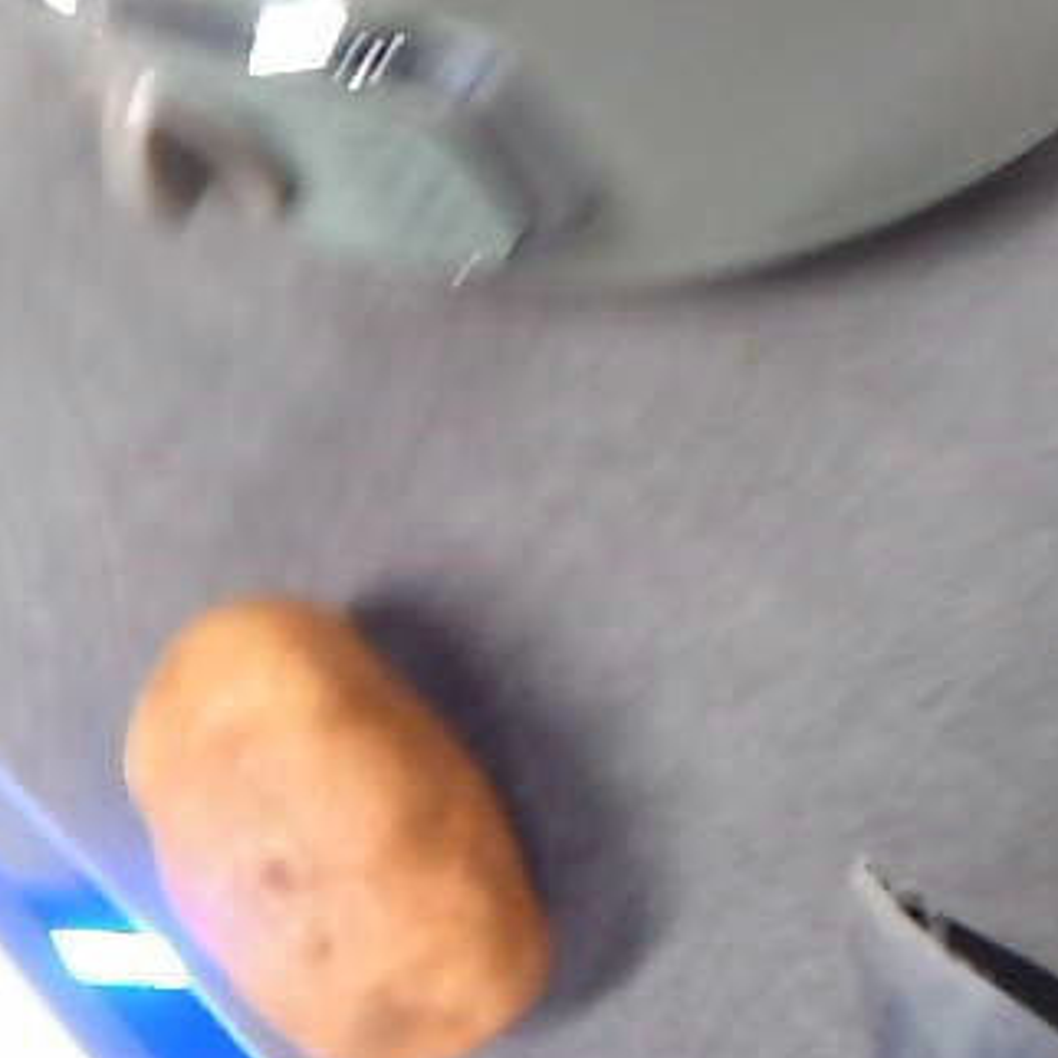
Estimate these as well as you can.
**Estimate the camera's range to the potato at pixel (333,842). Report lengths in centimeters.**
25.9 centimeters

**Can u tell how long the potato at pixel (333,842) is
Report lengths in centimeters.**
9.3 centimeters

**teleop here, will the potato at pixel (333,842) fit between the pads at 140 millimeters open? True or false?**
True

